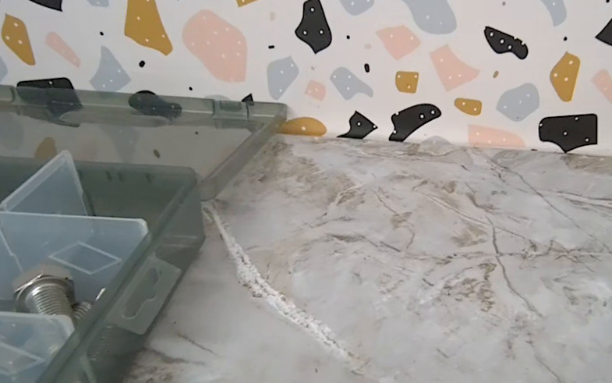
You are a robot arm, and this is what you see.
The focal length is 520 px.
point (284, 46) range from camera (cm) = 50.0
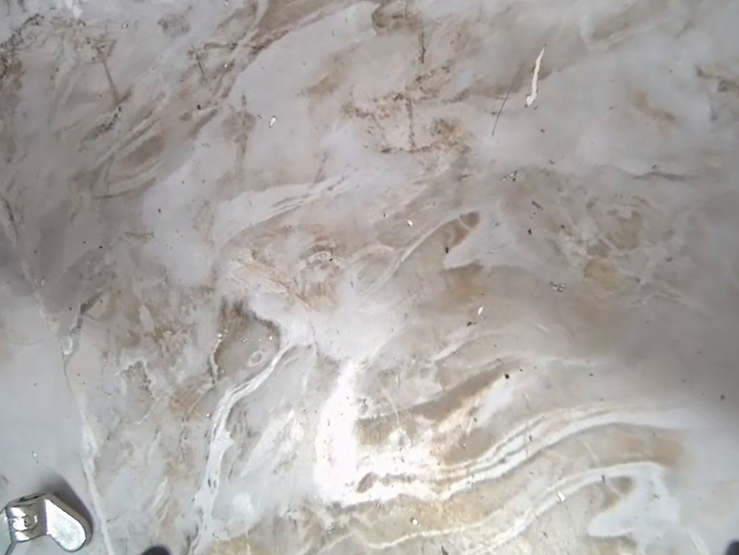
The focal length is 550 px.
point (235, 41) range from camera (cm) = 24.5
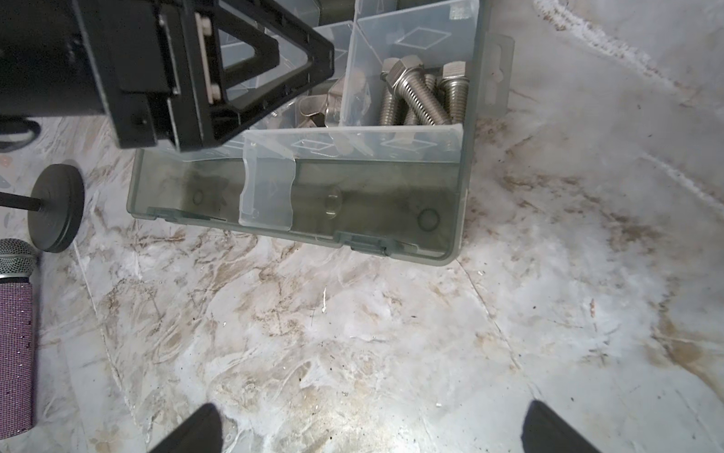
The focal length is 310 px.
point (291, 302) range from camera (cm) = 25.6
